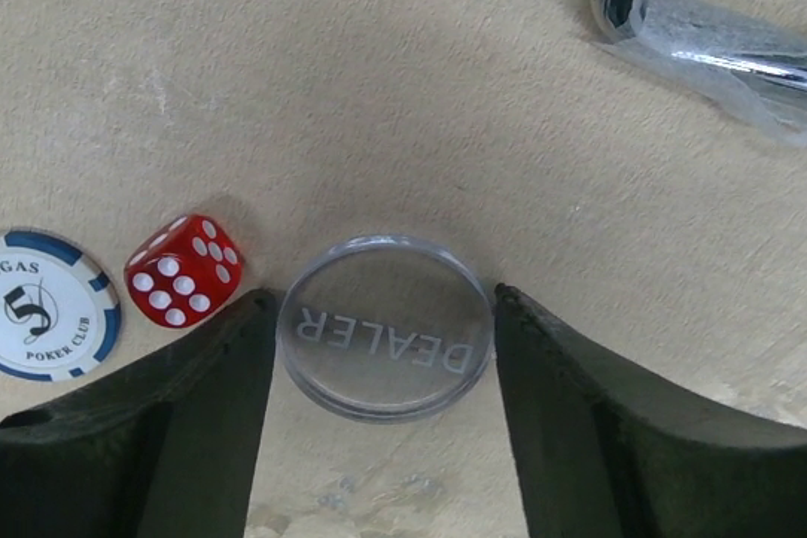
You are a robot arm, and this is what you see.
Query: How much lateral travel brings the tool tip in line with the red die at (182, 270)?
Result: About 39 millimetres left.
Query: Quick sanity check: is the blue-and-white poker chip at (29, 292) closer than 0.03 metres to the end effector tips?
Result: nope
